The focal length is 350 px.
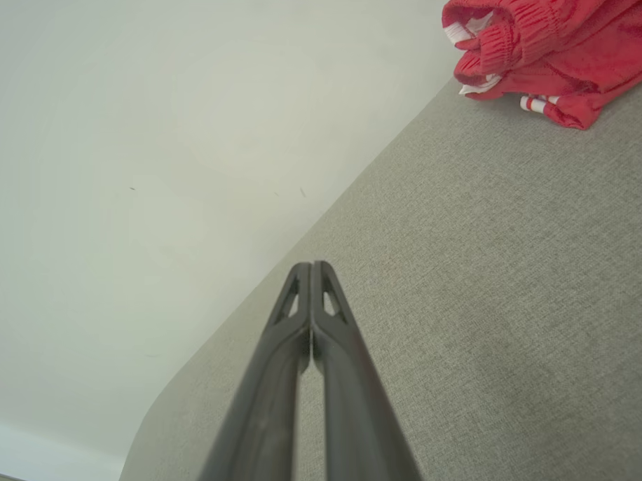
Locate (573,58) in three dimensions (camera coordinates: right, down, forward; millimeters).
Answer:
(159, -115, 217)

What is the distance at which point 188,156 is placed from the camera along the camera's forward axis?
60.0 cm

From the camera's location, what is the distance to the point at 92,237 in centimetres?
66.2

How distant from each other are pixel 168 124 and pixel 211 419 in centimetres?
45.7

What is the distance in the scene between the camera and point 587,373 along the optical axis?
5.69 inches

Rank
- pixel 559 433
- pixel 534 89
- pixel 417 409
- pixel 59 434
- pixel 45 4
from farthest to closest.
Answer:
pixel 59 434, pixel 45 4, pixel 534 89, pixel 417 409, pixel 559 433

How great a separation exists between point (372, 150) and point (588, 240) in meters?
0.458

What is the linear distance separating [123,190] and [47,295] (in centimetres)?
32.3

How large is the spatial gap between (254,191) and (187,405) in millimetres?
367

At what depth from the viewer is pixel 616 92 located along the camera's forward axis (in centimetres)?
20.5

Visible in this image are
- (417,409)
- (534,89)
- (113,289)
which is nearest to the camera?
(417,409)

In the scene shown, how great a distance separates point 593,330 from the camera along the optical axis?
0.500ft

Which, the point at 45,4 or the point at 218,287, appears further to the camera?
the point at 218,287

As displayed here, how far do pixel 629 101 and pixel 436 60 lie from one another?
39.5 cm

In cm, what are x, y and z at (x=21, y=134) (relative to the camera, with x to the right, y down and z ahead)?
(-49.3, -17.5, 56.4)

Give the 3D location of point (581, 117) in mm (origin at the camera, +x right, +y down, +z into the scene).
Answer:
(159, -76, 210)

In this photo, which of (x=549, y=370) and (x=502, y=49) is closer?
(x=549, y=370)

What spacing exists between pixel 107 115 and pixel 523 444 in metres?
0.674

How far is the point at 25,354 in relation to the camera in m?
0.791

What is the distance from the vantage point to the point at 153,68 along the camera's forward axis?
1.764ft

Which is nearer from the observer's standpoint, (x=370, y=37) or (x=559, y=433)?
(x=559, y=433)

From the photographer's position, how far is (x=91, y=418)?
90.3 centimetres

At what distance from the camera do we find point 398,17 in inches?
20.47
